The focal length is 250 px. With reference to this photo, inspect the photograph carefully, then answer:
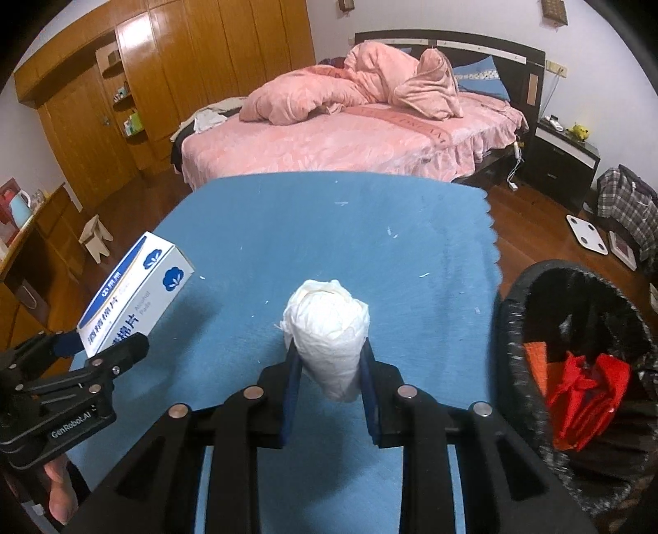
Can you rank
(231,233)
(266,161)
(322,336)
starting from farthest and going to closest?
(266,161) > (231,233) > (322,336)

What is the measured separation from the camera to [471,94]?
1140mm

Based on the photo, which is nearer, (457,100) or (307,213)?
(307,213)

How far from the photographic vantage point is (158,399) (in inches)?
7.95

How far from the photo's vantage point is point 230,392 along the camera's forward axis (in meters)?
0.21

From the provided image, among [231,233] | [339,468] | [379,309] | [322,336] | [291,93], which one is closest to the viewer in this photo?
[322,336]

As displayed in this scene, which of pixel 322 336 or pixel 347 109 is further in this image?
pixel 347 109

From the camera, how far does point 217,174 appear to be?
27.00 inches

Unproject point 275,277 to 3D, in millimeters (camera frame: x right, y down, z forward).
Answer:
(-62, -3, 291)

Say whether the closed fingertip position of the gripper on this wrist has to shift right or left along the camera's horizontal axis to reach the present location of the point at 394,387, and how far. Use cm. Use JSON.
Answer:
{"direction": "right", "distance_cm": 2.2}

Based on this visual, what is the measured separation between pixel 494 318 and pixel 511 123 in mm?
1571

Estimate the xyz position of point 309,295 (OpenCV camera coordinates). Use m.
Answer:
(-0.009, 0.007, 0.118)

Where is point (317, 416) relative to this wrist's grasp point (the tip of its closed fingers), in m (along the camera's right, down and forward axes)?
(-0.011, 0.077, 0.058)

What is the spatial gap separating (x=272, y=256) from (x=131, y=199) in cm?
276.0

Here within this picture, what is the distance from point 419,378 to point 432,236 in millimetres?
186

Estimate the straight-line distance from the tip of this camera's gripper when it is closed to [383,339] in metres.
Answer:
0.11

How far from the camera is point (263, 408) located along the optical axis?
7.1cm

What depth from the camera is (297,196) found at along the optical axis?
1.311ft

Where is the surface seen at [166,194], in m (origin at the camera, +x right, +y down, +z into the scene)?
(-1.419, -0.745, 1.785)

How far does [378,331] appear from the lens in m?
0.23

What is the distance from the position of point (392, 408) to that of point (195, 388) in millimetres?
218

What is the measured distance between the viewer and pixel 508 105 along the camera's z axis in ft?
3.57

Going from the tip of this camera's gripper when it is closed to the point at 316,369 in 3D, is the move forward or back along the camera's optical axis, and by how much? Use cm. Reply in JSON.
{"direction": "back", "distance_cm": 1.8}

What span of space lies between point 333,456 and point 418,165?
799 millimetres

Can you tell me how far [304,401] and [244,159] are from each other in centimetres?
69.4

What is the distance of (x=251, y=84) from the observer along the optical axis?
2299mm

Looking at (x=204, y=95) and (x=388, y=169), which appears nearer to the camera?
(x=388, y=169)
